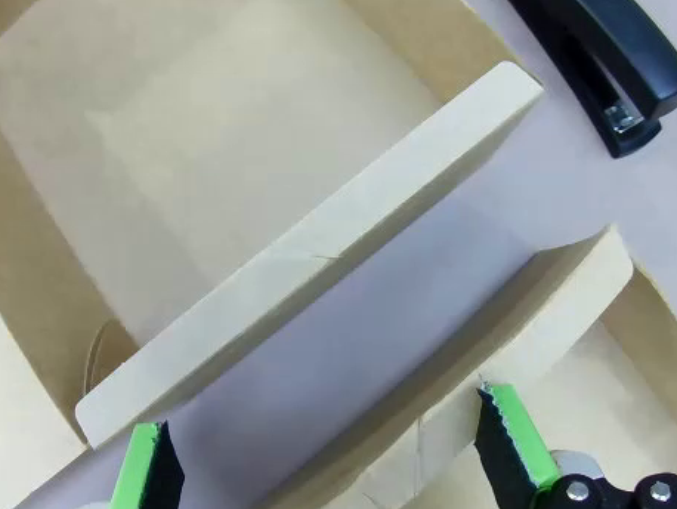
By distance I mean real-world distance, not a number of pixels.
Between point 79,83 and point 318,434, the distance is 21.8 centimeters.
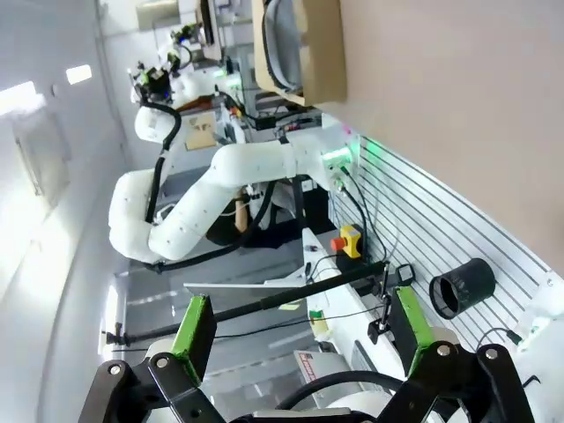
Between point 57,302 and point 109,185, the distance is 239.3 centimeters.
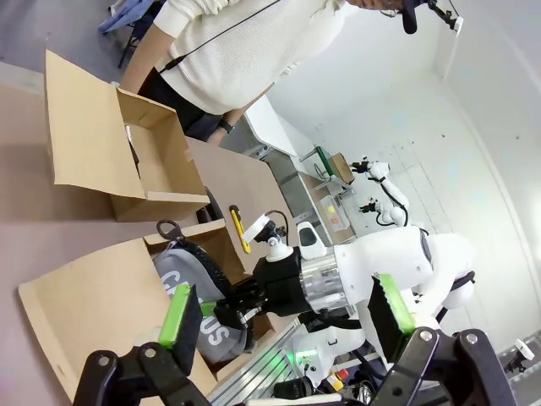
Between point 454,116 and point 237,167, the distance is 310.0 centimeters.
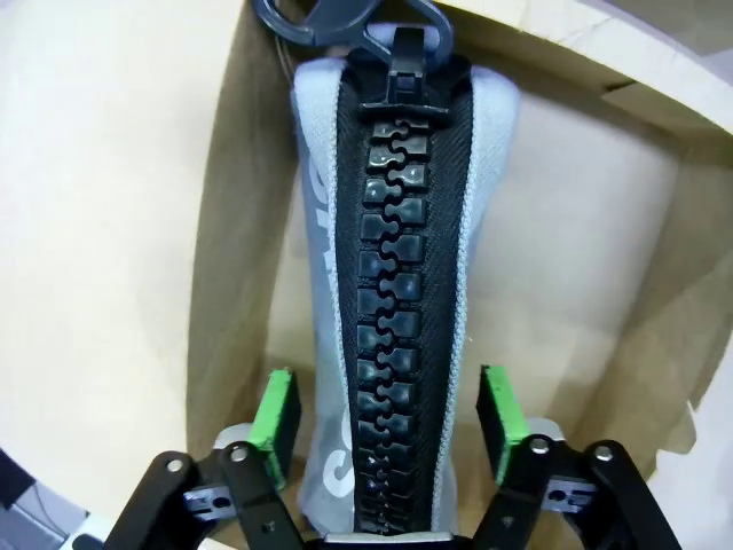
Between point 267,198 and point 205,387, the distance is 7.7 centimeters.
